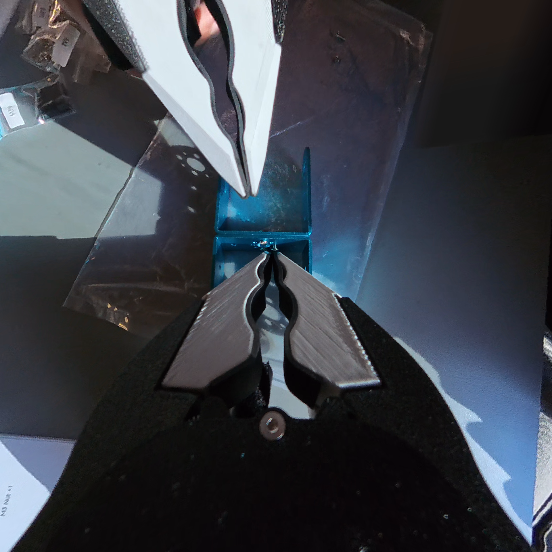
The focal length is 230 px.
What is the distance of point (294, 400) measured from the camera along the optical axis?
0.140 metres

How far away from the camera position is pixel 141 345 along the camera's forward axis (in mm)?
145

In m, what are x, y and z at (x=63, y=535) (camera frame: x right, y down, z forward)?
(-0.035, 0.042, 0.038)

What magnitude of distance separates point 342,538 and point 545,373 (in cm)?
22.6

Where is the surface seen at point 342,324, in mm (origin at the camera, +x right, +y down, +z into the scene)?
(24, 17, 83)

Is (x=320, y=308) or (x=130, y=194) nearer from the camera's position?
(x=320, y=308)

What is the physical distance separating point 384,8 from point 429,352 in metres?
0.283

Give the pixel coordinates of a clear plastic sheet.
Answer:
[143, 257]

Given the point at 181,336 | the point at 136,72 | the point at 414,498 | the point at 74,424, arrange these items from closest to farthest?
the point at 414,498 → the point at 181,336 → the point at 136,72 → the point at 74,424

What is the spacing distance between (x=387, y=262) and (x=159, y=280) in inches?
6.03

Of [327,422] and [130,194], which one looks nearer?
[327,422]

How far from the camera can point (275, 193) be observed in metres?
0.166

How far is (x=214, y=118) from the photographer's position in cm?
10.5

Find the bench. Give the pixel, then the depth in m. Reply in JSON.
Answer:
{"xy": [53, 185], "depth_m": 0.165}

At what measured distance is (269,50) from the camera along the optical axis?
9.9cm

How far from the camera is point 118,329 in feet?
0.481

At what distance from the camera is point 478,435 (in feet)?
0.449

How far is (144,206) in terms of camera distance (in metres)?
0.163

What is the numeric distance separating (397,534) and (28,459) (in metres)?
0.196

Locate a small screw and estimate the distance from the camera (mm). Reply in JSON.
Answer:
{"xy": [264, 243], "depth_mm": 138}
